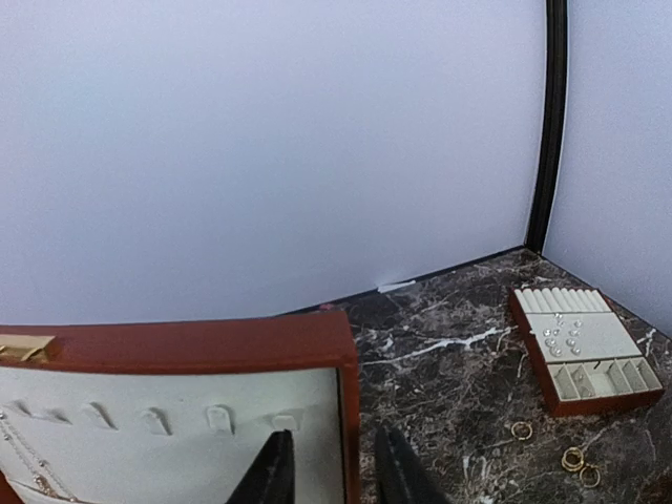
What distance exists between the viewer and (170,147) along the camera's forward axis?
14.19 inches

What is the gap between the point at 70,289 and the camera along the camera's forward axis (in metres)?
0.37

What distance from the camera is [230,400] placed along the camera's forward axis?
0.292 feet

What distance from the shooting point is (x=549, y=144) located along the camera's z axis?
561 millimetres

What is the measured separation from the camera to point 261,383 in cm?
8.7

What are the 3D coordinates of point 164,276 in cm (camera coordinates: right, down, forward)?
(-20.2, 2.8, 41.8)

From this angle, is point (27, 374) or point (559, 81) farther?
point (559, 81)

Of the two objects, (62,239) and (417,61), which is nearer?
(62,239)

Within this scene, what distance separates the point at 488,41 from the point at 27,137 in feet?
2.06

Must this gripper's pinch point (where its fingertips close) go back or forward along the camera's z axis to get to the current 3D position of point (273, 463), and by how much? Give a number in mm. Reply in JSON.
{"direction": "back", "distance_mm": 20}

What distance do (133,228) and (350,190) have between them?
27.6 centimetres

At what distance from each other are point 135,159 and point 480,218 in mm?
531

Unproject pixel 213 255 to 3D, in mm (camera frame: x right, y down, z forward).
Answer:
(-140, 2, 433)

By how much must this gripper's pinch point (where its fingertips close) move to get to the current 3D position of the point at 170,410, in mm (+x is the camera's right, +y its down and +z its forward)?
(-47, -9, -2)

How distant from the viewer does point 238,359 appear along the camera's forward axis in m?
0.08

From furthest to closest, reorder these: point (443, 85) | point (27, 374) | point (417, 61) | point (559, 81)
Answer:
point (559, 81) → point (443, 85) → point (417, 61) → point (27, 374)

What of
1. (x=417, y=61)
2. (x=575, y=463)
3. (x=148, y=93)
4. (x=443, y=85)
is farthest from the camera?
(x=443, y=85)

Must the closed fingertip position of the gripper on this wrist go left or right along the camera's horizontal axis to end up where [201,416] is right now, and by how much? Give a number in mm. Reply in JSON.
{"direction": "left", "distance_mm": 38}

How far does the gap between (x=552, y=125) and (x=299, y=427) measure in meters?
0.68

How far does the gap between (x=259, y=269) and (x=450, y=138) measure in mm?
332

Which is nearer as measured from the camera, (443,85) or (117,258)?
(117,258)

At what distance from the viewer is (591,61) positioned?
1.448 ft

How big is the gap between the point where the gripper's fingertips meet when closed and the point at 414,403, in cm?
27.6

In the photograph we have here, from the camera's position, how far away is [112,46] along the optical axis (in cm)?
28.9

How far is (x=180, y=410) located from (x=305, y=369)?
40 mm

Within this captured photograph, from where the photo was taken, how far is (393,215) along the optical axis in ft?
1.67

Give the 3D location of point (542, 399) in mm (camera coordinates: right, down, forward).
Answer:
(229, 155, 315)
